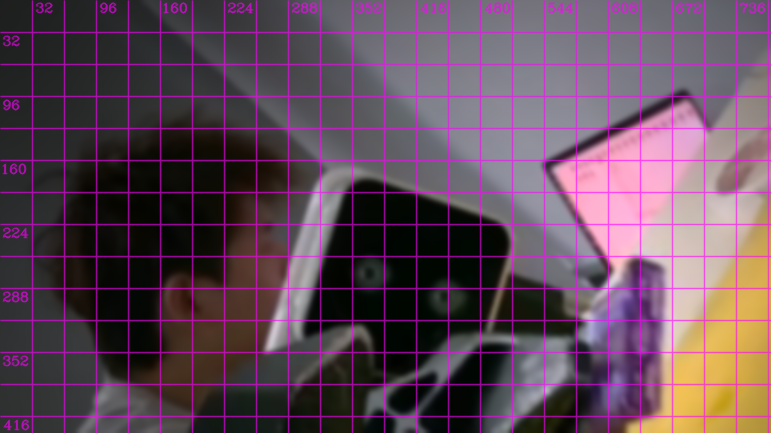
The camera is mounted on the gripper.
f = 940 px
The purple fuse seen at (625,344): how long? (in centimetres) about 1.8 centimeters
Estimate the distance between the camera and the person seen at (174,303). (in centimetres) about 90.1 centimeters
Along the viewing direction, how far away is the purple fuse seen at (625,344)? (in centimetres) about 10.0 centimeters
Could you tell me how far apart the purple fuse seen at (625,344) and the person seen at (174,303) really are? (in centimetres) about 87.1 centimeters
